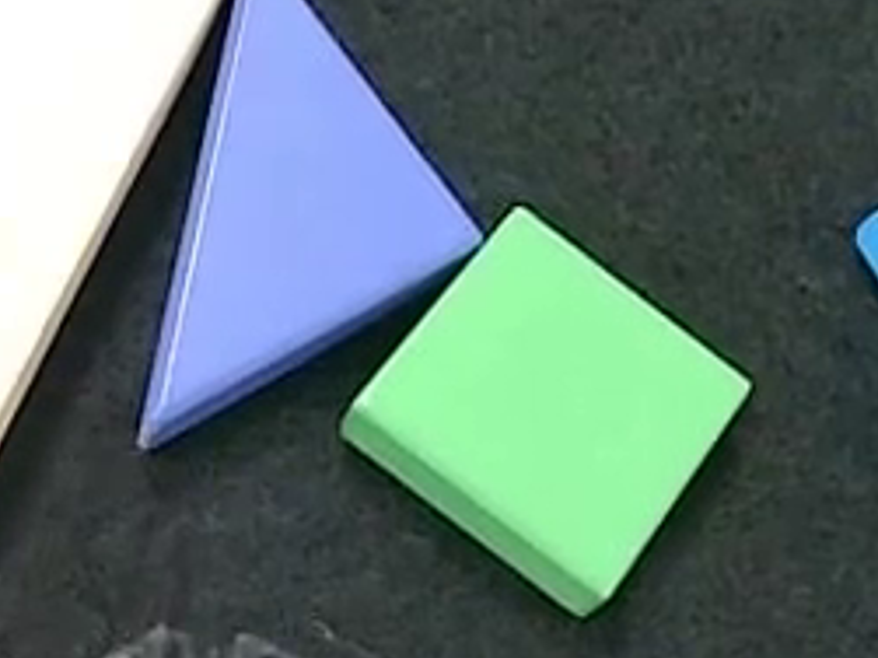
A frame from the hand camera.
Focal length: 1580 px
With x set to the green square near (554,404)'s center column, would img[:, x:] contain the purple triangle near (285,204)'s center? Answer: no
If the image were flipped horizontally, which would be further left, the purple triangle near (285,204) or the green square near (554,404)? Answer: the green square
In image coordinates where y increases downward, which object has the bigger y value: the green square near (554,404) or the purple triangle near (285,204)? Answer: the green square
If you slide a card upward over the picture from the bottom, which of the purple triangle near (285,204) or the green square near (554,404) disappears sooner? Answer: the green square
